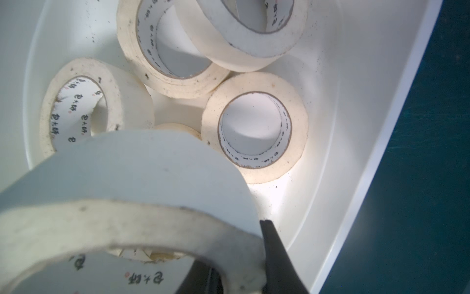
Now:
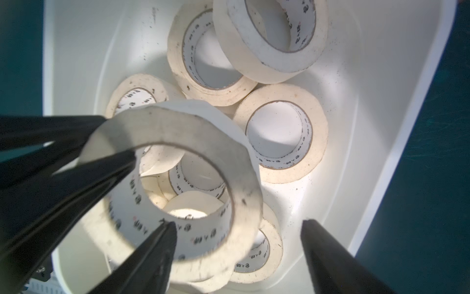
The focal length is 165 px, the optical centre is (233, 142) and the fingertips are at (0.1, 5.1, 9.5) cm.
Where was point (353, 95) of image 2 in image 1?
[334, 87]
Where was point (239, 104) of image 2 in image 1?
[209, 96]
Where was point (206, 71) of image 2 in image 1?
[170, 57]
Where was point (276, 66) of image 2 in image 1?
[248, 49]
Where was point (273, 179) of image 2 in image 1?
[250, 180]
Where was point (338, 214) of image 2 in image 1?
[318, 213]
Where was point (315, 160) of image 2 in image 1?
[295, 157]
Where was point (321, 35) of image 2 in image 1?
[300, 15]
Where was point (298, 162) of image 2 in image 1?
[276, 159]
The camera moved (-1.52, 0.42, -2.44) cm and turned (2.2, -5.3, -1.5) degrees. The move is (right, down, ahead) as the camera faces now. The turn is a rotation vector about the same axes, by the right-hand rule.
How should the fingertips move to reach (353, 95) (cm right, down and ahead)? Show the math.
Match in image 1: (334, 87)
Lens distortion: small
Without the rotation = (334, 87) rotated by (-2.2, 5.3, 1.5) degrees = (356, 94)
Disparity in x = 356 - 353 = 3 px, too small to triangulate
Depth by eye ≈ 21.5 cm
Right of the camera ≈ 15.7 cm
Down from the camera ≈ -5.7 cm
From the fingertips = (right, down, depth) - fingertips = (15.7, -5.7, 21.5) - (0.1, 5.1, 9.5) = (15.6, -10.8, 12.0) cm
Would closing now pinch that exact spot? no
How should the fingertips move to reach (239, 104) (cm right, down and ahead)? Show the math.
Match in image 1: (209, 96)
Lens distortion: small
Without the rotation = (209, 96) rotated by (-2.2, 5.3, 1.5) degrees = (226, 103)
Disparity in x = 226 - 239 = -13 px
Pixels from centre = 226 - 233 = -7 px
Depth = (focal length * move right - pixels from centre * move ahead) / disparity = (165 * (-1.52) - (-7) * (-2.44)) / (-13) = (-250.8 - 17.08) / (-13) = -267.88 / (-13) = 20.6 cm
Right of the camera ≈ 0.7 cm
Down from the camera ≈ -4.4 cm
From the fingertips = (right, down, depth) - fingertips = (0.7, -4.4, 20.6) - (0.1, 5.1, 9.5) = (0.6, -9.5, 11.1) cm
Would closing now pinch that exact spot? no
